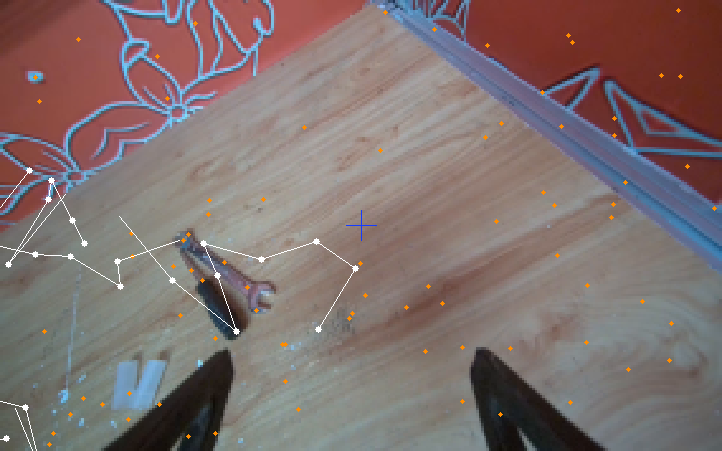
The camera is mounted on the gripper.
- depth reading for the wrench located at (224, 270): 0.272 m.
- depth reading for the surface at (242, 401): 0.209 m.
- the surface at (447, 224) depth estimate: 0.225 m.
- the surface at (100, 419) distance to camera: 0.241 m.
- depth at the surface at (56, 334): 0.310 m.
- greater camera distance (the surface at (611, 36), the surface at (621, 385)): The surface at (611, 36).
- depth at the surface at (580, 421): 0.147 m.
